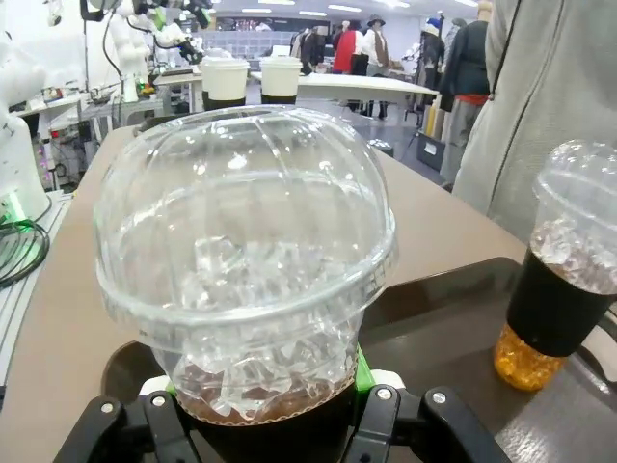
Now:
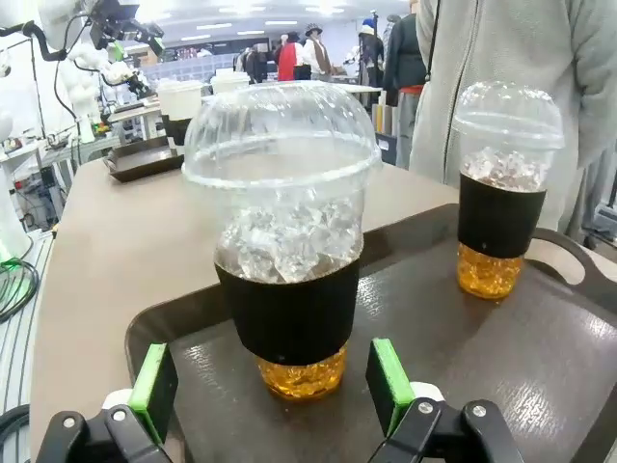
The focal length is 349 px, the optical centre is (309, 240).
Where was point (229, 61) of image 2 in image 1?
[288, 39]
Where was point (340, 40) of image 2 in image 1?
[402, 35]
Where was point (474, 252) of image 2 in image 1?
[520, 340]
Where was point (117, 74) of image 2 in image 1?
[169, 37]
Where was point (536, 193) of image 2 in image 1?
[608, 295]
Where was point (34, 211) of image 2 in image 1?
[66, 163]
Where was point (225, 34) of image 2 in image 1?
[286, 11]
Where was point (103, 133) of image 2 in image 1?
[147, 95]
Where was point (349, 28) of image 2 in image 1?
[412, 24]
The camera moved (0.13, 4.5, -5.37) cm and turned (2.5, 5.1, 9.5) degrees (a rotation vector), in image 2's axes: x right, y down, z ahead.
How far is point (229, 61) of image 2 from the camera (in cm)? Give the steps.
Match in image 1: (288, 39)
Lens distortion: too large to triangulate
Depth ≈ 561.3 cm
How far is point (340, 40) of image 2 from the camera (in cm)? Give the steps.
Match in image 1: (402, 35)
Lens distortion: too large to triangulate
Depth ≈ 590.1 cm
